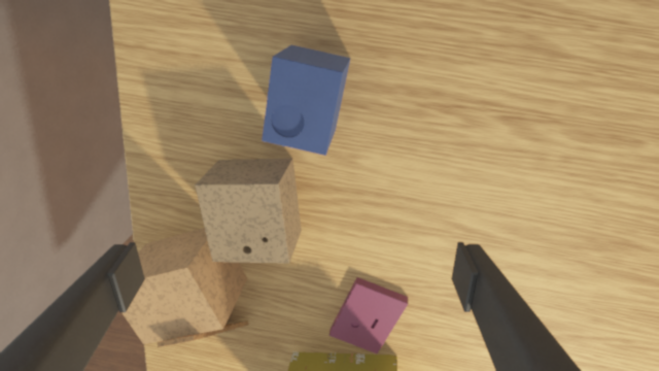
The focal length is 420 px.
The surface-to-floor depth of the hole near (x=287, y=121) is 3 mm.
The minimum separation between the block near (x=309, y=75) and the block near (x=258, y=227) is 38 mm.
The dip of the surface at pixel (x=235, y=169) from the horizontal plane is 90°.
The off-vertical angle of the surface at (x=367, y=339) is 90°.
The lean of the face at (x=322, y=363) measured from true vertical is 0°.
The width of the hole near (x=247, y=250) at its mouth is 9 mm.
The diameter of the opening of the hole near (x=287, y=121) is 26 mm.
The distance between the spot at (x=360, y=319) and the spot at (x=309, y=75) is 288 mm.
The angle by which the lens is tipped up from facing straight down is 27°.
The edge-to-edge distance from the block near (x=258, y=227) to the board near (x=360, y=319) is 81 mm.
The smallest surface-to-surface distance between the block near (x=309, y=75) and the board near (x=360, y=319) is 169 mm.
